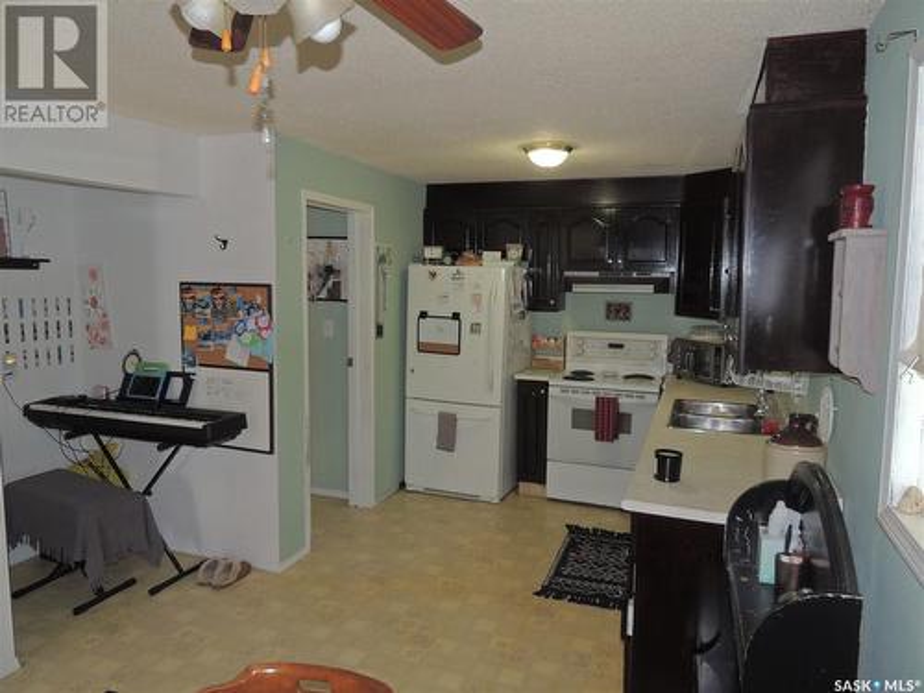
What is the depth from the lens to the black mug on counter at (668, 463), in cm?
240.0
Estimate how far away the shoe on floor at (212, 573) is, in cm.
345.5
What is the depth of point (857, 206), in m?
1.590
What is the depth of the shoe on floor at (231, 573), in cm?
344.5
